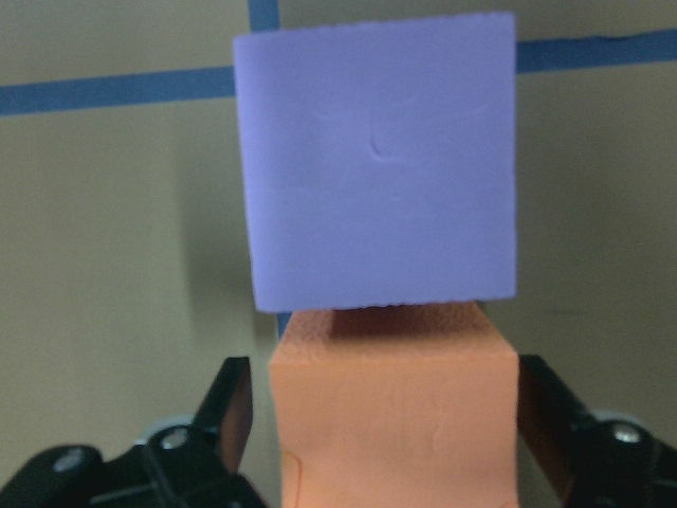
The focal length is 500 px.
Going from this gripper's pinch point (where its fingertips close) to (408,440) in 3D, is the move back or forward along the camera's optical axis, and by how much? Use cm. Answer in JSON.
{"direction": "back", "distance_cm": 4.5}

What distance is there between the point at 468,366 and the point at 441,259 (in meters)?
0.026

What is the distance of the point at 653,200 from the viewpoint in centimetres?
16.5

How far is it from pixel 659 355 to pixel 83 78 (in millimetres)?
220

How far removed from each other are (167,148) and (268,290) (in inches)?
3.35

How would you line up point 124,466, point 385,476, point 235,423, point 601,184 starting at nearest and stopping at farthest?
1. point 124,466
2. point 385,476
3. point 235,423
4. point 601,184

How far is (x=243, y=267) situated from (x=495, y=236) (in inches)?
3.79

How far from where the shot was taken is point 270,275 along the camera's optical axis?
0.357ft

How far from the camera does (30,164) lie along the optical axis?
6.73 inches

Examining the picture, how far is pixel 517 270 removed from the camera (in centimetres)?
17.0

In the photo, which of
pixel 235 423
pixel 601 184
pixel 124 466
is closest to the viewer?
pixel 124 466

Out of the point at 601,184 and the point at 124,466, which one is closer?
the point at 124,466

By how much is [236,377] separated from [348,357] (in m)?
0.042

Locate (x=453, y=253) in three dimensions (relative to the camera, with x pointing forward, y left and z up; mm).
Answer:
(106, -23, 0)

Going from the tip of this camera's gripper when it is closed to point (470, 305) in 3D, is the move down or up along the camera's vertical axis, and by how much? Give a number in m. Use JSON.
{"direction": "up", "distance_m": 0.023}

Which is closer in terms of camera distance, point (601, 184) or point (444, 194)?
point (444, 194)

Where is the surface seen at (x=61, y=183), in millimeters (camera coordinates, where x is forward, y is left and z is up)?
(172, 99, 24)

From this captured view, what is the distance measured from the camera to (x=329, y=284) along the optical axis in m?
0.108

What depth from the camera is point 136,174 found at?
0.557ft

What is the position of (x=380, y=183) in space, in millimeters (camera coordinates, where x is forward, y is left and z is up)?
(105, -7, 15)

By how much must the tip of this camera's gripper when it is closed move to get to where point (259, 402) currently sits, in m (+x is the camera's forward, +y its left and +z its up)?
(0.022, 0.043, -0.016)

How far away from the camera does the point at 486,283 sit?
0.107 m

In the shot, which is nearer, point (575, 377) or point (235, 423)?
point (235, 423)

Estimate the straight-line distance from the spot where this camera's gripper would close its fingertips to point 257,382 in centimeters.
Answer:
4.9

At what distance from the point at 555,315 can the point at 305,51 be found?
12.5 centimetres

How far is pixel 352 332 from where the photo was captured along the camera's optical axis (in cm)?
12.8

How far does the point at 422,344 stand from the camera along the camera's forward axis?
0.390 ft
